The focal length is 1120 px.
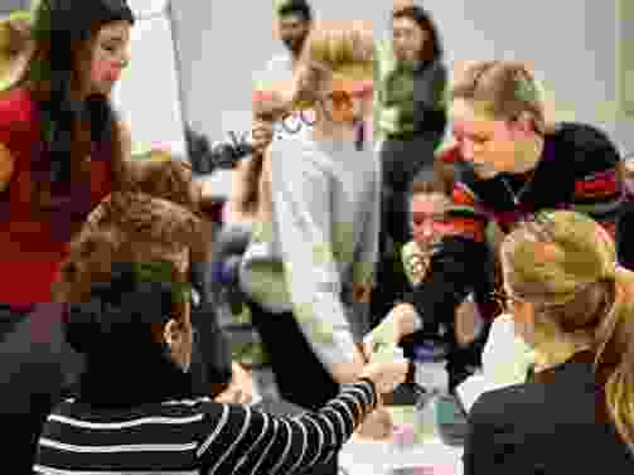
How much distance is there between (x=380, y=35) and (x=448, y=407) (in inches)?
179

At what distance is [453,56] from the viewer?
6579mm

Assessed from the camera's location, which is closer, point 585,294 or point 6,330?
point 585,294

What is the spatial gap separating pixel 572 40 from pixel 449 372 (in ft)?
14.1

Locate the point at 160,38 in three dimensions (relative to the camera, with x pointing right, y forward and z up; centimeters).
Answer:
(-73, 527, 93)

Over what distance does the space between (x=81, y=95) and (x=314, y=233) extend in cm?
61

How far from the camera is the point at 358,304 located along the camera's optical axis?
2678mm

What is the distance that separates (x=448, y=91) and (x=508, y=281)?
381 centimetres

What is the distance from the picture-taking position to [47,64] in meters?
2.12

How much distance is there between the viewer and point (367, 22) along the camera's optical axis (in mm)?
6443

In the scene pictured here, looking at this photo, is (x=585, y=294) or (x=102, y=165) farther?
(x=102, y=165)

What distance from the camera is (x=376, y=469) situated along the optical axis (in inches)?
80.5

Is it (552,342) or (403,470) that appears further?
(403,470)

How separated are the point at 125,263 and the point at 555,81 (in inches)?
204

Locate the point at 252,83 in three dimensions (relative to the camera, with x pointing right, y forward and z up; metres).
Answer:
(-0.37, 6.44, 0.88)

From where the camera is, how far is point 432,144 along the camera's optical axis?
519 centimetres

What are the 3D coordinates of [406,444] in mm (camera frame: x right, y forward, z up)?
(172, 2150, -398)

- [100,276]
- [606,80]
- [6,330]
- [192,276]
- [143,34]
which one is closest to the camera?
[100,276]

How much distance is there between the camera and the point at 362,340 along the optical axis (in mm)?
2629

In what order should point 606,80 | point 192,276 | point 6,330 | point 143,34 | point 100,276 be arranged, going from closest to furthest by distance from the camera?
1. point 100,276
2. point 192,276
3. point 6,330
4. point 143,34
5. point 606,80

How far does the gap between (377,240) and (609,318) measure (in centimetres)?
115

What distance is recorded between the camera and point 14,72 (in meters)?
2.38

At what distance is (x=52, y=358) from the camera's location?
1697 mm
